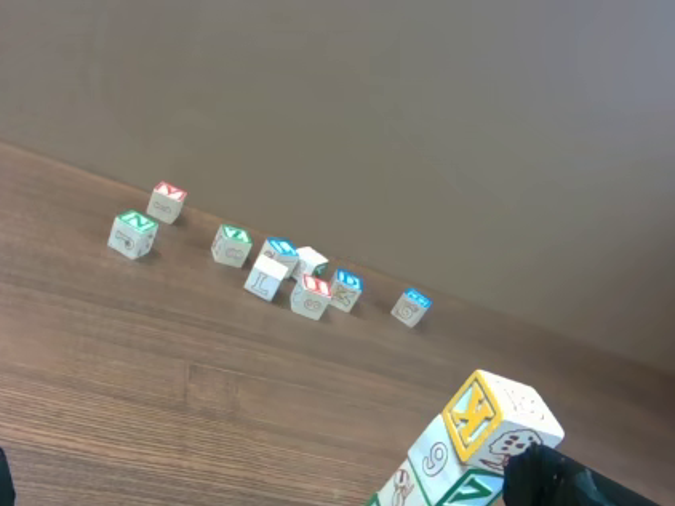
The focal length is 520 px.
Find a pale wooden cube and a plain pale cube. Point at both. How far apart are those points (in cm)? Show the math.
Pale wooden cube: pixel (165, 205), depth ≈ 54.4 cm
Plain pale cube: pixel (133, 229), depth ≈ 45.8 cm
Difference across the image ≈ 3.7 cm
Depth difference = 54.4 − 45.8 = 8.6 cm
Straight-line distance = √(difference across the image² + depth difference²) = √(3.7² + 8.6²) = 9.4 cm
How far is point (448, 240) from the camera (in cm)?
67.6
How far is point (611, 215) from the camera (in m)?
0.67
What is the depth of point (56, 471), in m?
0.27
